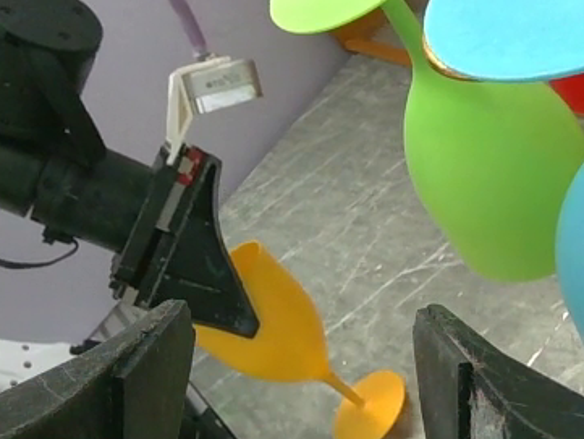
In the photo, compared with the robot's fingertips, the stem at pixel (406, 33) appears higher.
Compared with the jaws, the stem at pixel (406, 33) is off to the right.
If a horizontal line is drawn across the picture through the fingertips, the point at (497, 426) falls below it.
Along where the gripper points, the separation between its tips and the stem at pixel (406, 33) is 5.0 inches.
